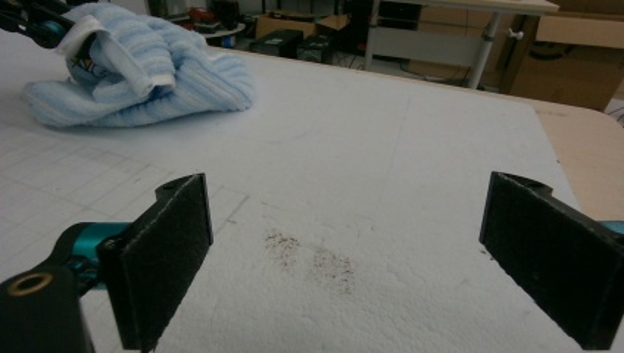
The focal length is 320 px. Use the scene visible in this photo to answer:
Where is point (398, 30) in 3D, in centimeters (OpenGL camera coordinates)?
(47.3, 80.0, -174.8)

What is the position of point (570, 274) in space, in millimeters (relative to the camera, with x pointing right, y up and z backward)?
(54, -20, -66)

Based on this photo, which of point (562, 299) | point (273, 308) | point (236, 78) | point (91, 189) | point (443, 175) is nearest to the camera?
point (562, 299)

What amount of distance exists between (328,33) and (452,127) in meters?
2.297

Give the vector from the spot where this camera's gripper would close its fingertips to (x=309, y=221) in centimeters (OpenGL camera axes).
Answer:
(-1.0, -1.9, -6.8)

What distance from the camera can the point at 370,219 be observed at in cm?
18.4

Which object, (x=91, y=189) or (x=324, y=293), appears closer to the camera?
(x=324, y=293)

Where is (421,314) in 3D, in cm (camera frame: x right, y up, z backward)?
(4.7, -6.0, -13.7)

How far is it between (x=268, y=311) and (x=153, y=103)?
19.7 centimetres

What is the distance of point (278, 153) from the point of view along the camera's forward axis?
0.237m

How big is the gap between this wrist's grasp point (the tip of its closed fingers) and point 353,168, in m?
0.116

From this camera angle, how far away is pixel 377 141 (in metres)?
0.258

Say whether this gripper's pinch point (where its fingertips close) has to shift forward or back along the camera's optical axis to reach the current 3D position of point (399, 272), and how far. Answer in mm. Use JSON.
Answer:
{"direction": "forward", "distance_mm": 42}

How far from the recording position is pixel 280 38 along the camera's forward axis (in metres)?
1.729

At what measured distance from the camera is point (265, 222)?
178mm

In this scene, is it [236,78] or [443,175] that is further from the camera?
[236,78]

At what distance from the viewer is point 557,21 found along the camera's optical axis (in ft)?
5.536

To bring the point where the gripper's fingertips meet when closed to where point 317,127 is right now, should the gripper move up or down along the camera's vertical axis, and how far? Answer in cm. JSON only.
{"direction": "up", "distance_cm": 4.8}

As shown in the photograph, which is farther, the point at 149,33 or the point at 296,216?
the point at 149,33

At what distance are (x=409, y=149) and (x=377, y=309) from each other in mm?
145

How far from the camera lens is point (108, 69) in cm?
24.6

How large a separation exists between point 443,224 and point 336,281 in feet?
0.250

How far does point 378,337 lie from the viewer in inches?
5.05

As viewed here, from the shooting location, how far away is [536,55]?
183.1cm

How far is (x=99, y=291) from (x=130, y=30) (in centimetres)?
20.1

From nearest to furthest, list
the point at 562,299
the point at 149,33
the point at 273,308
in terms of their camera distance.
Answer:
the point at 562,299
the point at 273,308
the point at 149,33

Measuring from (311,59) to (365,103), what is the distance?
1498mm
